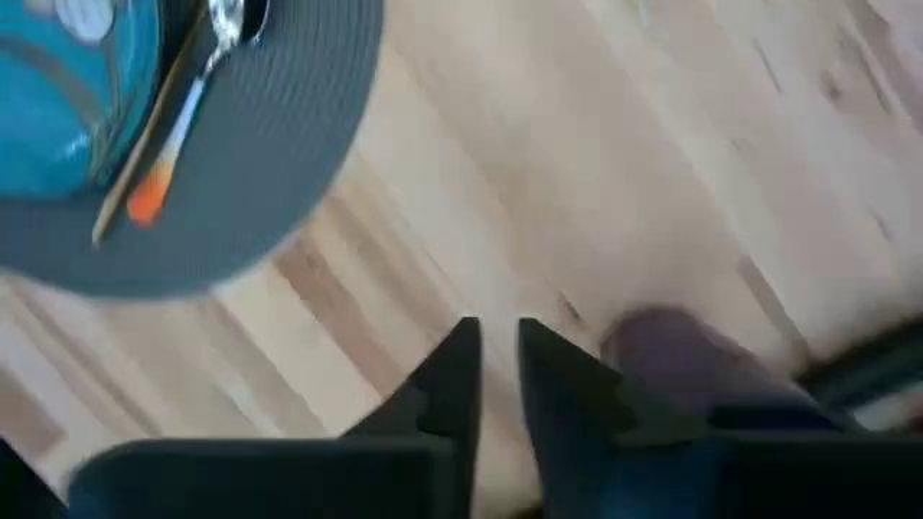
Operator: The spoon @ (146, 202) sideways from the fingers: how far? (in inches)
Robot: 7.7 inches to the left
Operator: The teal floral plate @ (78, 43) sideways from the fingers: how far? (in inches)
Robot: 8.5 inches to the left
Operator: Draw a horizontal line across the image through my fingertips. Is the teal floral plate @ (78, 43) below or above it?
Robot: above
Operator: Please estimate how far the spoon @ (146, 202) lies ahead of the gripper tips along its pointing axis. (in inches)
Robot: roughly 6.9 inches
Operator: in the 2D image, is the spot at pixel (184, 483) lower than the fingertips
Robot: yes
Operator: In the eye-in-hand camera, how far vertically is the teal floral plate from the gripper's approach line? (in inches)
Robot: 3.0 inches up
